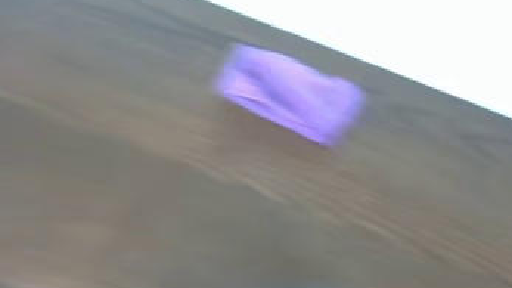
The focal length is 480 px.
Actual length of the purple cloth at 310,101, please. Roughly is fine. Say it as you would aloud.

seven inches

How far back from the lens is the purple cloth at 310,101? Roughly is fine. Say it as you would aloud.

twenty-four inches

